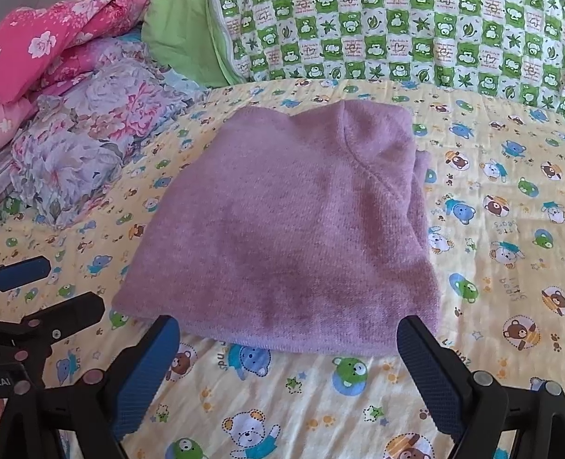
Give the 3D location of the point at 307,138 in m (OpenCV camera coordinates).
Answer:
(0.028, -0.101, 0.305)

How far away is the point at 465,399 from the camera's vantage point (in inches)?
2.21

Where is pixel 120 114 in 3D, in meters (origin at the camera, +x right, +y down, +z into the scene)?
(-0.331, -0.238, 0.489)

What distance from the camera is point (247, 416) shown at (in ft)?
0.488

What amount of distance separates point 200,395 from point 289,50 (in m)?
0.548

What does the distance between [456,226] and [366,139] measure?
0.122m

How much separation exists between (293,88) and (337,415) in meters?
0.505

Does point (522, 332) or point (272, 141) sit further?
point (272, 141)

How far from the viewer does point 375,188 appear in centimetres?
20.1

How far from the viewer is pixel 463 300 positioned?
186 millimetres

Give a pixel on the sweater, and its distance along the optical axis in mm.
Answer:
(291, 234), 185 mm

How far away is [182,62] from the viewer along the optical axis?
23.21 inches

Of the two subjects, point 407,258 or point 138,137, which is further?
point 138,137

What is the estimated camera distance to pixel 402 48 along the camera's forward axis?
380 millimetres

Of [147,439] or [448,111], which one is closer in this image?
[147,439]

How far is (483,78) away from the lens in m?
0.342

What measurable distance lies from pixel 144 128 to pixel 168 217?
40.1cm

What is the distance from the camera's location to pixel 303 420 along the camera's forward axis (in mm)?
143
